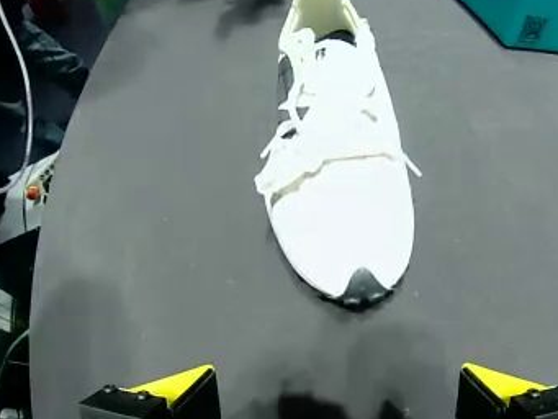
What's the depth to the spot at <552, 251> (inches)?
8.8in

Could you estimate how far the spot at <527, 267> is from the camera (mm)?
222mm

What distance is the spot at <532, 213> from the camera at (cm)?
24.5cm

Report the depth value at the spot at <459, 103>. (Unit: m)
0.324m

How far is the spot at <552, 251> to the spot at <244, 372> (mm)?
267mm

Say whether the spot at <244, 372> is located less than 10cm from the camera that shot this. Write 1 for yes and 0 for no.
0

